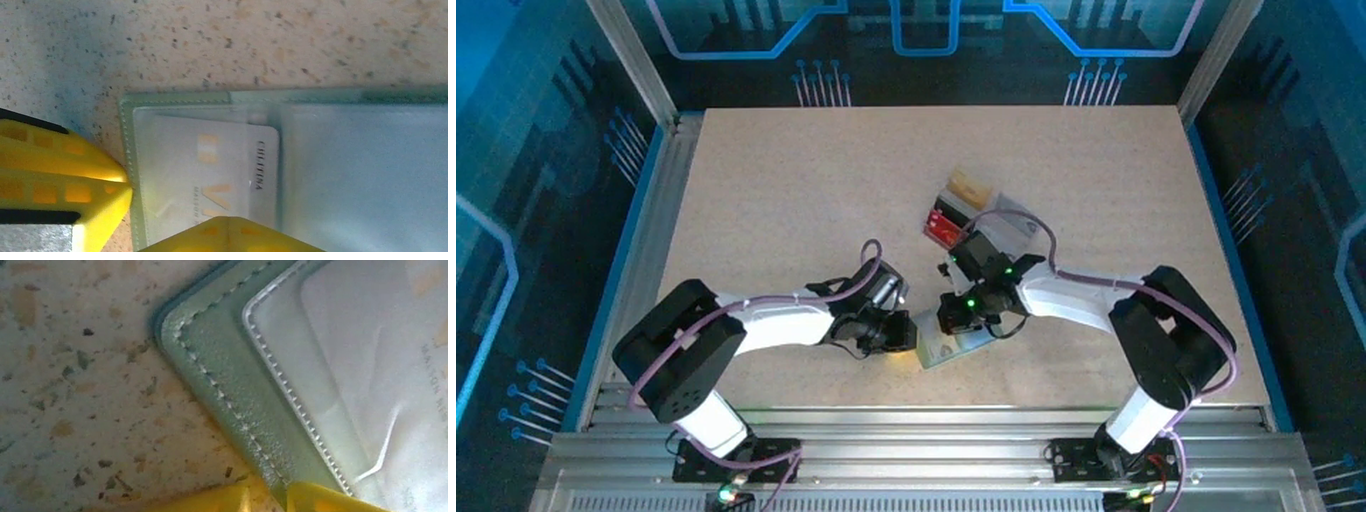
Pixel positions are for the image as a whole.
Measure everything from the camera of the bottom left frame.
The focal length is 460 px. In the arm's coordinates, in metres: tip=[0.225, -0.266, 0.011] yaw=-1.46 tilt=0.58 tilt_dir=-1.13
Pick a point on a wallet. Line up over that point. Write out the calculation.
Wallet: at (218, 351)
Going straight down, the gripper lands at: (261, 500)
Gap right in the picture ≈ -0.009 m
Gap up in the picture ≈ 0.034 m
Picture right, in the arm's axes = (cos(yaw), sin(yaw)) = (cos(-1.46), sin(-1.46)) = (0.111, -0.994)
Picture up, in the arm's axes = (-sin(yaw), cos(yaw)) = (0.994, 0.111)
Move = gap right × picture right + gap up × picture up = -0.009 × (0.111, -0.994) + 0.034 × (0.994, 0.111) = (0.033, 0.013) m
Target = tip + move = (0.225, -0.266) + (0.033, 0.013) = (0.258, -0.253) m
Distance to move = √(0.033² + 0.013²) = 0.035 m
Lined up already (within 0.02 m)? 0.035 ≥ 0.02, so no
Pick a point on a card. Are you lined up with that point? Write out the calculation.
Card: at (422, 362)
Going straight down, the gripper lands at: (261, 500)
Gap right in the picture ≈ 0.036 m
Gap up in the picture ≈ 0.026 m
Picture right, in the arm's axes = (cos(yaw), sin(yaw)) = (cos(-1.46), sin(-1.46)) = (0.111, -0.994)
Picture up, in the arm's axes = (-sin(yaw), cos(yaw)) = (0.994, 0.111)
Move = gap right × picture right + gap up × picture up = 0.036 × (0.111, -0.994) + 0.026 × (0.994, 0.111) = (0.030, -0.033) m
Target = tip + move = (0.225, -0.266) + (0.030, -0.033) = (0.255, -0.299) m
Distance to move = √(0.030² + (-0.033)²) = 0.045 m
Lined up (within 0.02 m)? 0.045 ≥ 0.02, so no
